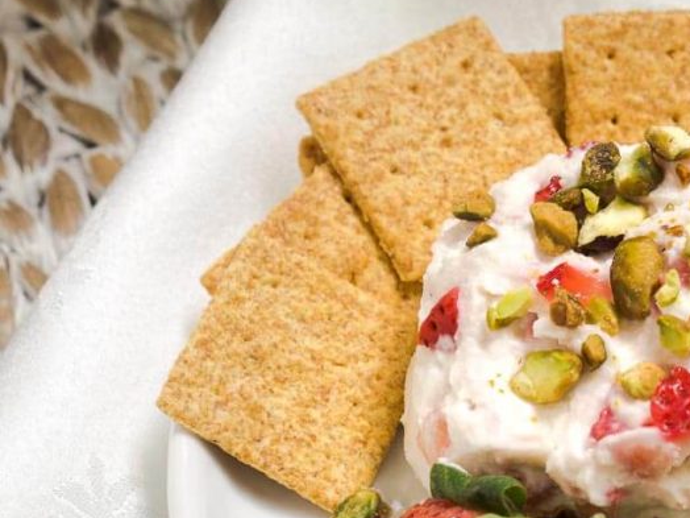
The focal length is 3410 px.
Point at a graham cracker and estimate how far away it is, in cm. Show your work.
Location: (295, 372)
Opposite edges: (233, 255), (360, 485)
Apparent span = √((360 − 233)² + (485 − 255)²) = 263 px
Real span ≈ 4.1 cm
Distance = focal length × real span ÷ apparent span = 3410 × 4.1 ÷ 263 = 53.2 cm
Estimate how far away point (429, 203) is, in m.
0.547
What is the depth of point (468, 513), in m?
0.485
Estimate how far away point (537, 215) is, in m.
0.516
